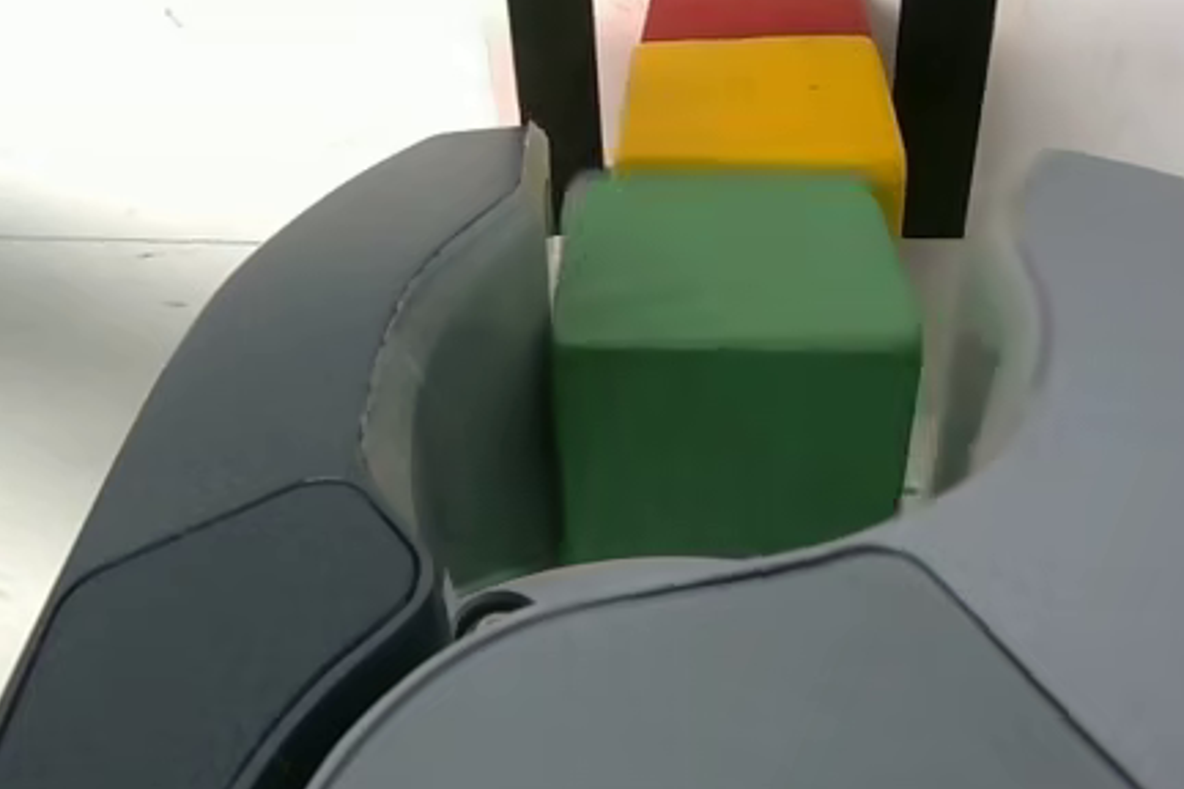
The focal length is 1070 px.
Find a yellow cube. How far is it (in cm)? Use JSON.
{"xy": [801, 99], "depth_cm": 16.6}
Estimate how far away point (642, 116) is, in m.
0.164
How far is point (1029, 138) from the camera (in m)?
0.222
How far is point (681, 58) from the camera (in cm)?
17.9
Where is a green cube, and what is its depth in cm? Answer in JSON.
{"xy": [741, 456], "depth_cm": 11.4}
